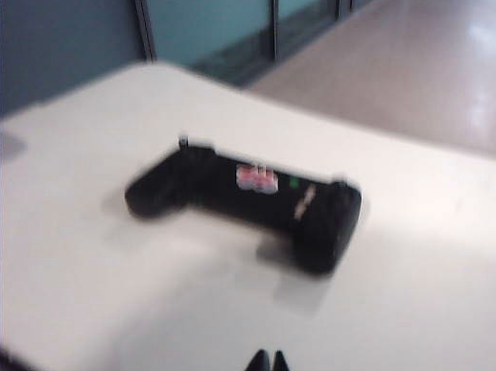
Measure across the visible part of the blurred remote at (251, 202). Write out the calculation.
Physical span ≈ 21.5 cm
Endpoints: (148, 168), (351, 236)
Span in the image = √((351 - 148)² + (236 - 168)²) = 214 px
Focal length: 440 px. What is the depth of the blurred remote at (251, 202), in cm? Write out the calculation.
Distance from the camera = focal length × physical span / span in the image = 440 × 21.5 / 214 = 44.2 cm
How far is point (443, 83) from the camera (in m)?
2.533
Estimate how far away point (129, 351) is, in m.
0.325
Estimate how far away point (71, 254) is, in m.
0.397
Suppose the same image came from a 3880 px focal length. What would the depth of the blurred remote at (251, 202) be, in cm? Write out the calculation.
Distance from the camera = focal length × physical span / span in the image = 3880 × 21.5 / 214 = 389.8 cm
